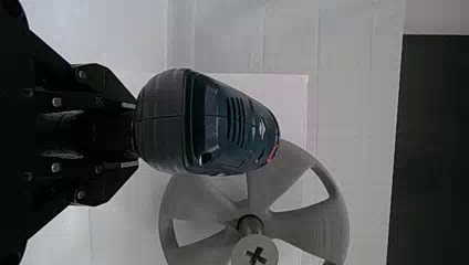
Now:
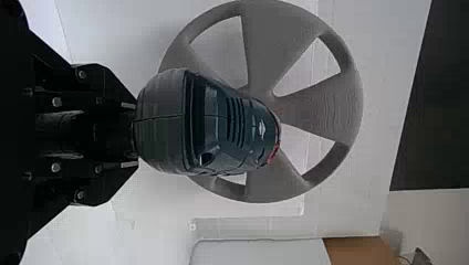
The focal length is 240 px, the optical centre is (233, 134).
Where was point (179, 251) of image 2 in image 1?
out of view
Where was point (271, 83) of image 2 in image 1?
[267, 202]
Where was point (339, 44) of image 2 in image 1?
[325, 175]
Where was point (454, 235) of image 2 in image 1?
out of view
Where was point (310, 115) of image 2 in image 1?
[302, 234]
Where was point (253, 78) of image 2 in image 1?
[252, 197]
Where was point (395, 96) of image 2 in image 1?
[378, 186]
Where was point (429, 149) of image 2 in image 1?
[417, 239]
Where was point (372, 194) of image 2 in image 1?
out of view
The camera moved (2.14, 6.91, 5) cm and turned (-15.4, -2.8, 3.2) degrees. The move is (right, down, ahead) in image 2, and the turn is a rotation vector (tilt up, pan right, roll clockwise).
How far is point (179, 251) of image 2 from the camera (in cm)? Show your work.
Match in image 1: out of view, so can't triangulate
Depth by eye ≈ 96.7 cm
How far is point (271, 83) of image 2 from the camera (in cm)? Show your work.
Match in image 1: (267, 202)
Lens distortion: small
Without the rotation = (267, 202) rotated by (15.4, 2.8, -3.2) degrees = (280, 134)
Parallax in y = 134 − 83 = 51 px
Pixels from centre = 134 − 134 = 0 px
Depth = (focal length × move down − pixels from centre × move ahead) / parallax = (240 × 6.91 − 0 × 5) / 51 = (1658.4 − 0) / 51 = 1658.4 / 51 = 32.5 cm
